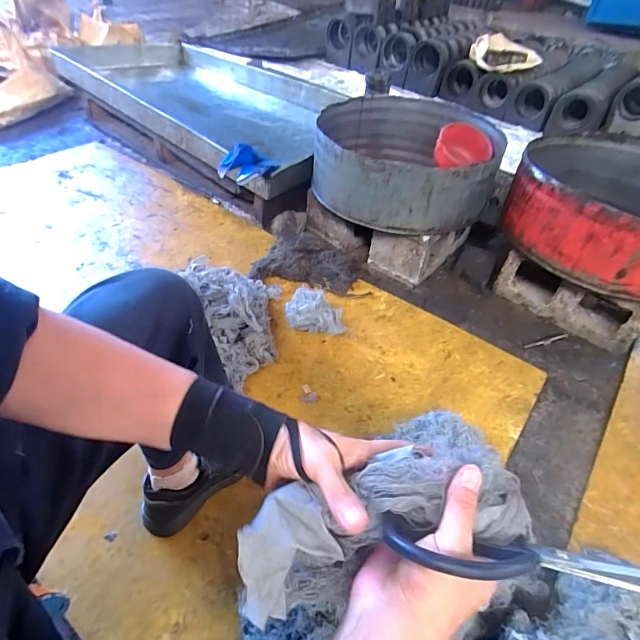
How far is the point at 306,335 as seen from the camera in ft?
3.686

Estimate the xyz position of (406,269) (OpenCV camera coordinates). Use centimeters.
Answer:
(26.1, -15.2, 127.1)

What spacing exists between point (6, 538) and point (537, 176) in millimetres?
1182

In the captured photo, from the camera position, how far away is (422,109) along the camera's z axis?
55.77 inches

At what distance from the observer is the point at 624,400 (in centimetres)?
103.2

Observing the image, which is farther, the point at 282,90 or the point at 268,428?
the point at 282,90

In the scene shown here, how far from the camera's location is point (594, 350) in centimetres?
115.0

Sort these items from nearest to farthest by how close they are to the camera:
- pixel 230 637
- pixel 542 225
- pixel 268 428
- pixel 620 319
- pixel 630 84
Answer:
pixel 268 428 → pixel 230 637 → pixel 542 225 → pixel 620 319 → pixel 630 84

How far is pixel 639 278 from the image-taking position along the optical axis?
977mm

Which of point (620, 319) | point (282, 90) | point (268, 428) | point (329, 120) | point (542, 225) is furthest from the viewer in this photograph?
point (282, 90)

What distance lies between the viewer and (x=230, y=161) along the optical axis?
51.43 inches

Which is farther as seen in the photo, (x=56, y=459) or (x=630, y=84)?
(x=630, y=84)

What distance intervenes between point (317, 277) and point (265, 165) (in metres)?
0.381

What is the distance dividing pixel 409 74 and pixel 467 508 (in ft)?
8.950

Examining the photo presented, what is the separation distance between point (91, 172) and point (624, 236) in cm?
177.0

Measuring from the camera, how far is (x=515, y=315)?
4.013 feet

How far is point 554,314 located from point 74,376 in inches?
47.95

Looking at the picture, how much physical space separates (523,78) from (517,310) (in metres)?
1.697

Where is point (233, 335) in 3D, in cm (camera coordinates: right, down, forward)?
(-20.6, 3.6, 101.2)

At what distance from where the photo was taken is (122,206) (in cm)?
149.9

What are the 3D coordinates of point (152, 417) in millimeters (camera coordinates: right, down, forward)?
(-130, 76, 329)

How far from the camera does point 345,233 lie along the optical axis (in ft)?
4.398

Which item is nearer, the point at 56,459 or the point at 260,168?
the point at 56,459
